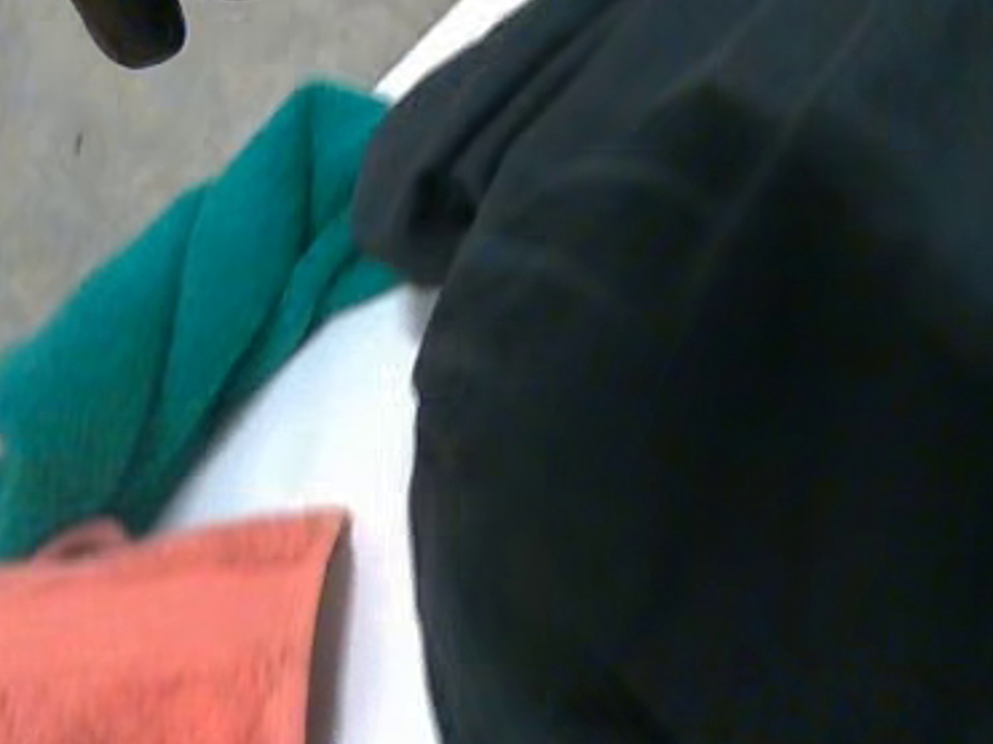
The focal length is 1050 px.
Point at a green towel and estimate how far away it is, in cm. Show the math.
Position in the image: (108, 405)
Edge pixels: (88, 278), (223, 415)
Size in the image = √((223 − 88)² + (415 − 278)²) = 192 px
Real size ≈ 7.1 cm
Depth = focal length × real size ÷ size in the image = 1050 × 7.1 ÷ 192 = 38.8 cm
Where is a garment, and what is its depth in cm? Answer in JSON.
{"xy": [60, 734], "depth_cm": 23.0}
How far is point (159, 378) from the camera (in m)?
0.376
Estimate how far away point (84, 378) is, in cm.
35.1
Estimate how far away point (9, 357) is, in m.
0.356
